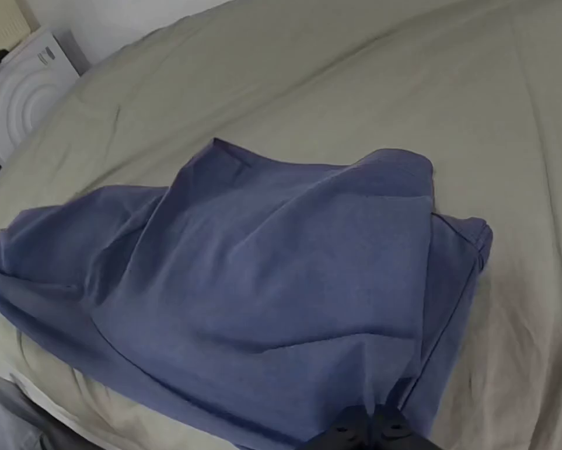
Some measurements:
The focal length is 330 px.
Operator: From the camera, how far is the spot at 158,29?
(A) 67.7 cm
(B) 40.6 cm
(C) 24.3 cm
(D) 113.1 cm
Robot: D
Operator: Given the spot at 93,140 and the spot at 205,391, return the one farther from the camera.
(A) the spot at 93,140
(B) the spot at 205,391
Robot: A
Operator: The spot at 183,248: less than 40 cm from camera?
(A) Yes
(B) No
Robot: A
Operator: What distance separates the spot at 506,204 from the camera?
(A) 8.5 cm
(B) 16.2 cm
(C) 30.9 cm
(D) 4.4 cm
Robot: B
Operator: Is it the spot at 163,239 or the spot at 133,389 that's closer to the camera?
(A) the spot at 133,389
(B) the spot at 163,239
Robot: A
Operator: Distance, the spot at 133,389 to the spot at 205,391?
(A) 58.4 cm
(B) 6.3 cm
(C) 13.3 cm
(D) 27.8 cm
Robot: B
